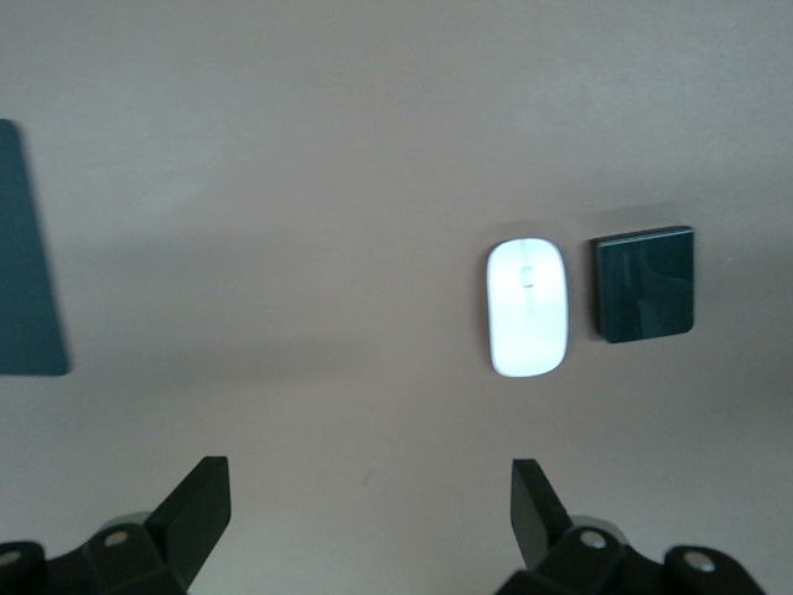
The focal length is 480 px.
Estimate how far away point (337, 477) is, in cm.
43.3
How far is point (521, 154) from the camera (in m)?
0.35
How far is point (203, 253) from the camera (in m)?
0.38
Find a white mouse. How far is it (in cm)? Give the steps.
Pixel: (527, 284)
Edges: (524, 240), (531, 375)
Size in the image = sqrt((531 - 524)**2 + (375 - 240)**2) = 135 px
Real size ~ 10.8 cm
Distance = focal length * real size / size in the image = 480 * 10.8 / 135 = 38.4 cm
